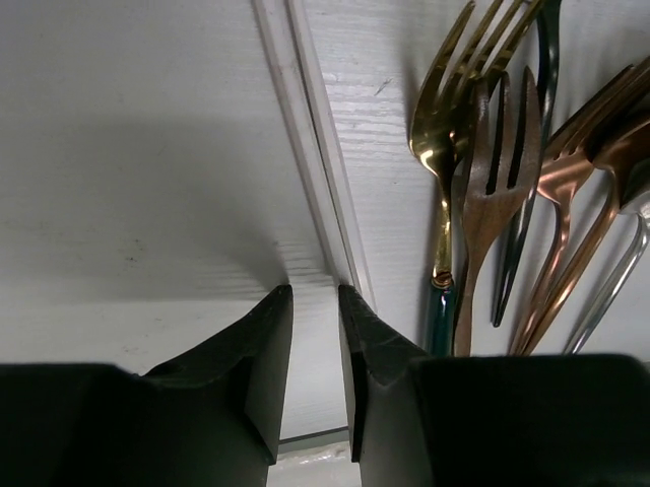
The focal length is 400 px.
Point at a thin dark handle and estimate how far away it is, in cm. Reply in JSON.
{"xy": [549, 15], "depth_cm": 9.9}
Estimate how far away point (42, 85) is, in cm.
8.4
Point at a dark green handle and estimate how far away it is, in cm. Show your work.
Location: (441, 306)
Endpoints: (426, 318), (453, 321)
Span in the image = √((453 - 426)² + (321 - 318)²) = 27 px
Actual span ≈ 1.2 cm
Depth = focal length × actual span / span in the image = 400 × 1.2 / 27 = 17.8 cm
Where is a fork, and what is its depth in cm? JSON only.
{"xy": [500, 177], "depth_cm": 12.0}
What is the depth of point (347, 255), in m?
0.14
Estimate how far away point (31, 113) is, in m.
0.09
